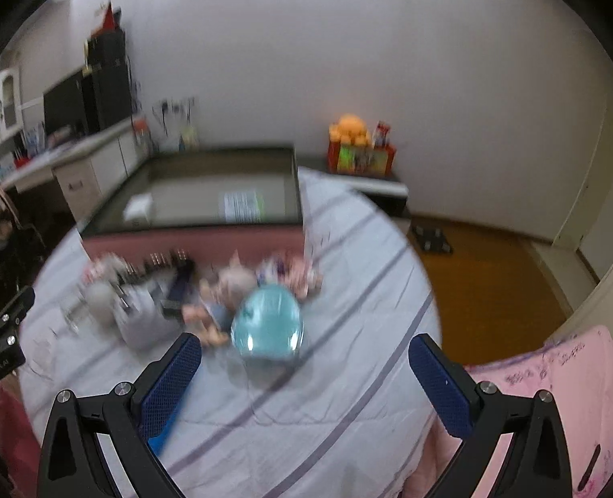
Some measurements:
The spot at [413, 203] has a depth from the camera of 156.6 centimetres.
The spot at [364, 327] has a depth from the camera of 21.1 centimetres.
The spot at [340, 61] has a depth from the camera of 98.6 centimetres.
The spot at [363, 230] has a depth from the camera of 32.1 centimetres.
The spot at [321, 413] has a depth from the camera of 15.2 centimetres.
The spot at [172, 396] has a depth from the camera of 6.8 centimetres.
